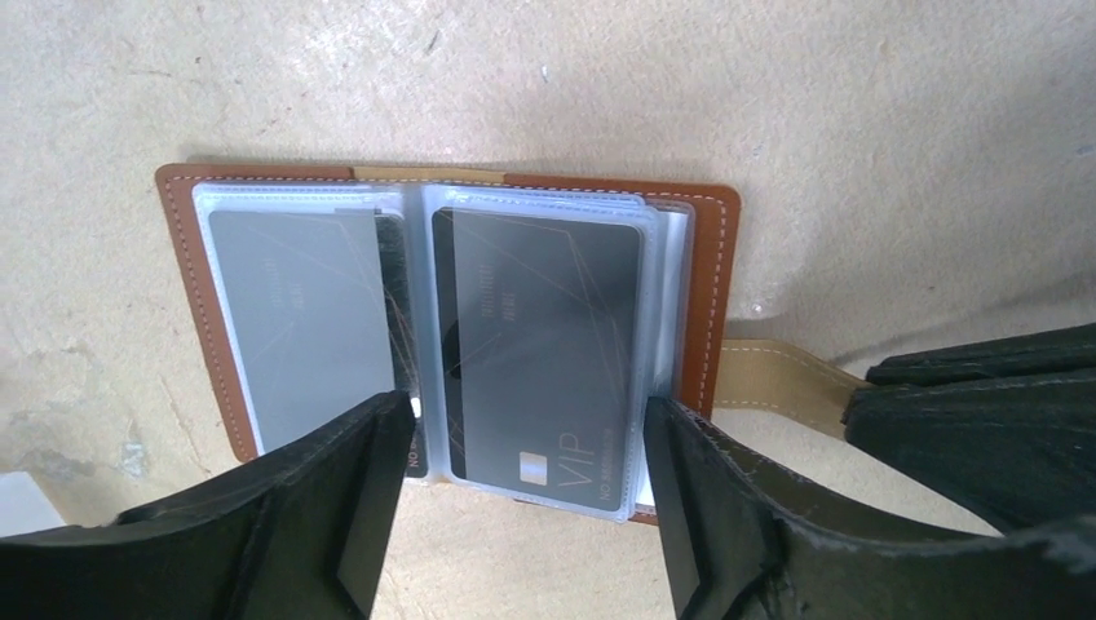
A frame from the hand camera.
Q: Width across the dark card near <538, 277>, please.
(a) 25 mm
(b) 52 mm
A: (b) 52 mm
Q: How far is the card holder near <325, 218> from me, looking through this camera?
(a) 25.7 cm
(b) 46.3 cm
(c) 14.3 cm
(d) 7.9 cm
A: (c) 14.3 cm
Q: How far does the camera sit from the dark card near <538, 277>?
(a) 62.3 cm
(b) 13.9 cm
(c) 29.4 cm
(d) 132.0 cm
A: (b) 13.9 cm
